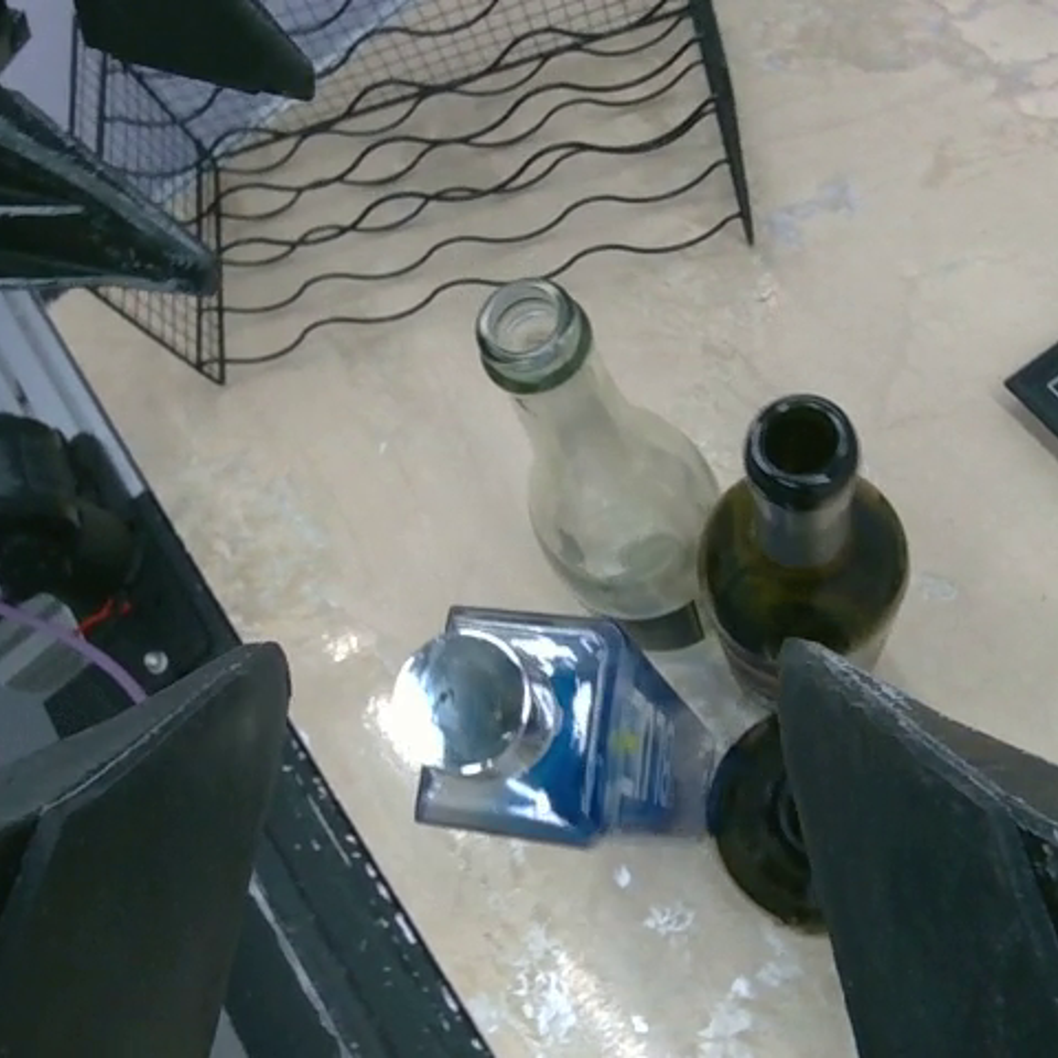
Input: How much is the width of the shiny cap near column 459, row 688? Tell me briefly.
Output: Close to 1.0 in.
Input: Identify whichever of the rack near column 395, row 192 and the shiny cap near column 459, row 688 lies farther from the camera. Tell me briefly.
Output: It would be the rack.
